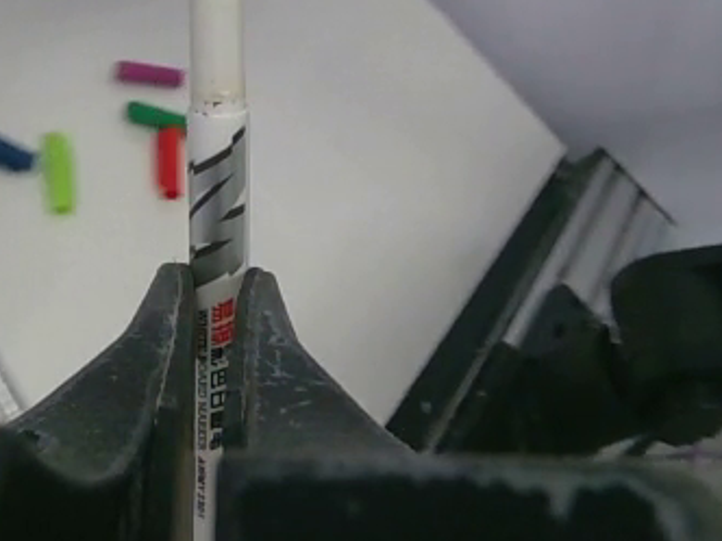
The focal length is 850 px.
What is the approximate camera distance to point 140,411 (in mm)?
86

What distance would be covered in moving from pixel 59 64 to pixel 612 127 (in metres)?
0.480

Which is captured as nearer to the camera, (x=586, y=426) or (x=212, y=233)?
(x=212, y=233)

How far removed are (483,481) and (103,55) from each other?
465mm

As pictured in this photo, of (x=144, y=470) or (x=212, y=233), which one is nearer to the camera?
(x=144, y=470)

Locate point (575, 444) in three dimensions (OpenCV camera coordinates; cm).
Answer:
(11.9, 9.6, 50.5)

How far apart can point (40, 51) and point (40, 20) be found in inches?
0.86

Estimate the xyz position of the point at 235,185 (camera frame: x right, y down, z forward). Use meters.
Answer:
(-0.020, -0.013, 0.133)

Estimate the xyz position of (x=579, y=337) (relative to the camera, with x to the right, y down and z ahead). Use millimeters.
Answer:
(129, 39, 534)

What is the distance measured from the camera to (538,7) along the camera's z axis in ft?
2.314

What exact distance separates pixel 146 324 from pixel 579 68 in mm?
667

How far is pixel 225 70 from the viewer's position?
12.6 centimetres

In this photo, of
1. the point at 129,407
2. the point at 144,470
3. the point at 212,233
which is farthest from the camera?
the point at 212,233

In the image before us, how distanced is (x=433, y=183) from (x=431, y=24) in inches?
6.73

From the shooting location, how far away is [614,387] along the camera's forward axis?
18.84 inches

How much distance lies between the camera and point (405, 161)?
58.7 centimetres

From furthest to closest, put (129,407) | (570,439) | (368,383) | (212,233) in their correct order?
(570,439), (368,383), (212,233), (129,407)

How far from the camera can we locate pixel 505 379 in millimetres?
536

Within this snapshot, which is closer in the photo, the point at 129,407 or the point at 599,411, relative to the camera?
the point at 129,407

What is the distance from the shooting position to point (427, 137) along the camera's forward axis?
24.18 inches

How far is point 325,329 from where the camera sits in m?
0.472

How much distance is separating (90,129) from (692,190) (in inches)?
20.56

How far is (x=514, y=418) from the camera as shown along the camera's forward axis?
1.699ft
